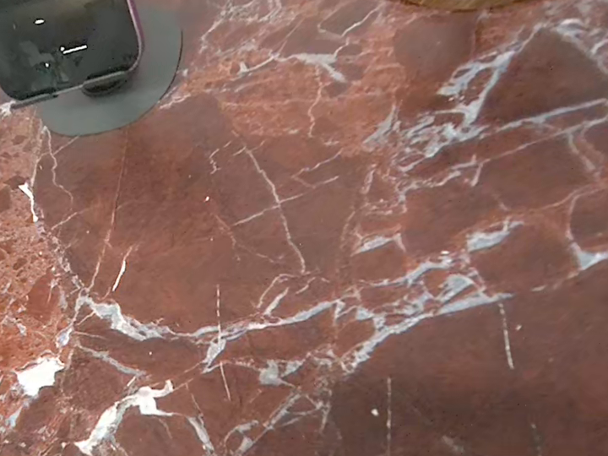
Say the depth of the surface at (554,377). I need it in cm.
It's roughly 19cm from the lens.
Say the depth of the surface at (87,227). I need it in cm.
It's roughly 25cm from the lens.
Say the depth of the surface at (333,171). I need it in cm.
It's roughly 24cm from the lens.
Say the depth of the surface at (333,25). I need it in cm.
It's roughly 29cm from the lens.
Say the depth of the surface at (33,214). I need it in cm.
It's roughly 26cm from the lens.
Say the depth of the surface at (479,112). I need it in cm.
It's roughly 25cm from the lens.
